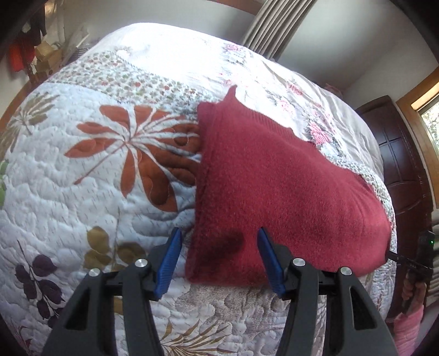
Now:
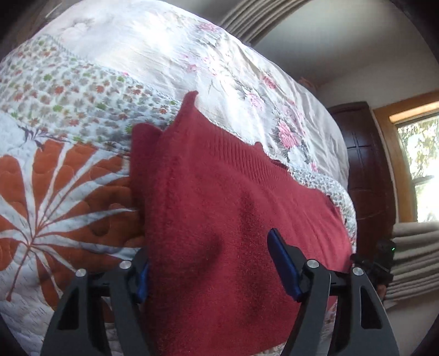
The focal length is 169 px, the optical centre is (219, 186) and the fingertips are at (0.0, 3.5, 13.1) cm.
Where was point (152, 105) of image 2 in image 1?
[205, 100]
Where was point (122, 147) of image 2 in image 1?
[190, 116]
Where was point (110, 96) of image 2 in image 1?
[174, 93]
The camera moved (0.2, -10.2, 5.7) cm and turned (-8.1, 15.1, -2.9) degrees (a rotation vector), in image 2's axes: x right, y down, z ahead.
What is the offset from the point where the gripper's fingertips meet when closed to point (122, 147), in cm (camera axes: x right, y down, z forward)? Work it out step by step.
Same point in image 1: (190, 116)
Lens distortion: large, but it mostly cancels out here
Corrected for the turn = (190, 116) rotated by (8.1, -15.1, 2.9) degrees = (141, 75)
Parallax in y = 75 − 147 = -72 px
Pixels from centre = 75 − 186 = -111 px
Depth = (focal length × move down − pixels from centre × move ahead) / parallax = (169 × (-10.2) − (-111) × 5.7) / (-72) = (-1723.8 − (-632.7)) / (-72) = -1091.1 / (-72) = 15.2 cm
Right of the camera ≈ -10.2 cm
Down from the camera ≈ -4.0 cm
Offset = (right, down, depth) − fingertips = (-10.2, -4.0, 15.2) − (0.0, 3.5, 13.1) = (-10.2, -7.5, 2.1) cm
Between the fingers? no
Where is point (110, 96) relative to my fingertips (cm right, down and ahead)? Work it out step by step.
Same point in image 1: (174, 93)
Lens distortion: large, but it mostly cancels out here
Corrected for the turn = (174, 93) rotated by (8.1, -15.1, 2.9) degrees = (120, 41)
Parallax in y = 41 − 96 = -55 px
Pixels from centre = 41 − 186 = -145 px
Depth = (focal length × move down − pixels from centre × move ahead) / parallax = (169 × (-10.2) − (-145) × 5.7) / (-55) = (-1723.8 − (-826.5)) / (-55) = -897.3 / (-55) = 16.3 cm
Right of the camera ≈ -14.2 cm
Down from the camera ≈ -11.7 cm
Offset = (right, down, depth) − fingertips = (-14.2, -11.7, 16.3) − (0.0, 3.5, 13.1) = (-14.2, -15.2, 3.2) cm
Between the fingers? no
